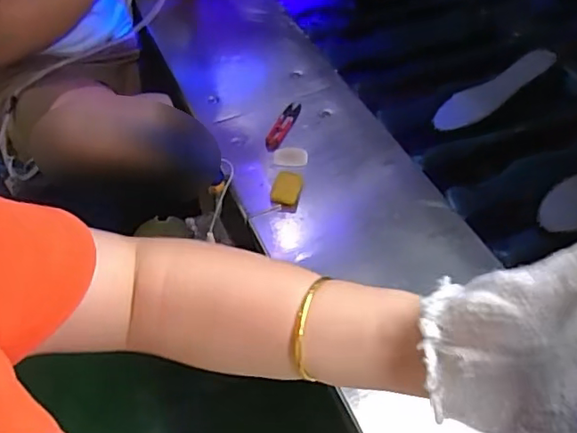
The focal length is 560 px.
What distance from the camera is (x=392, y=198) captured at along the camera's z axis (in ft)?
2.38

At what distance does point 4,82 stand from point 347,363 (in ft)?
2.89

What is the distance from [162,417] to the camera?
1.20 m

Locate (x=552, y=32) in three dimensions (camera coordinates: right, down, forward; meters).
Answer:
(0.508, -0.354, 1.076)

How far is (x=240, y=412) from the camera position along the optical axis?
3.891ft

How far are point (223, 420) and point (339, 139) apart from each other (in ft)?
2.31

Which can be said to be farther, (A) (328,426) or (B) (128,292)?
(A) (328,426)

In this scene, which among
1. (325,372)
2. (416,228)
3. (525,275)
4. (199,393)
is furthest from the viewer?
(199,393)

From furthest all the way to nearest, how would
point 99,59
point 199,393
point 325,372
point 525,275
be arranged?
point 199,393, point 99,59, point 325,372, point 525,275

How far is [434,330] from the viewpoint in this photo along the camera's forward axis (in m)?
0.28

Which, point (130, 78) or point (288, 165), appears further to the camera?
point (130, 78)

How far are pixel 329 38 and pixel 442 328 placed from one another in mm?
923

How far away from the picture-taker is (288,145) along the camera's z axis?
2.596 ft

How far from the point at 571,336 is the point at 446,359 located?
2.26 inches

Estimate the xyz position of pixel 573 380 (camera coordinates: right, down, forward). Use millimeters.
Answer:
(135, 78, 265)

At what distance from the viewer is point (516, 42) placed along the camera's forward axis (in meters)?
1.03

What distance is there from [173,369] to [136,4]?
75.7 centimetres

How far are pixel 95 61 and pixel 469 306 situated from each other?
0.96 metres

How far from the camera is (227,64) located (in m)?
0.95

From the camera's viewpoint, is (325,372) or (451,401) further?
(325,372)

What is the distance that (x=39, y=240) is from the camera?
0.942 ft

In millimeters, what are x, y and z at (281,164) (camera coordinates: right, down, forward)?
(-9, -72, 768)

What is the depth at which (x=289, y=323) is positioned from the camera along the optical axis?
321 millimetres
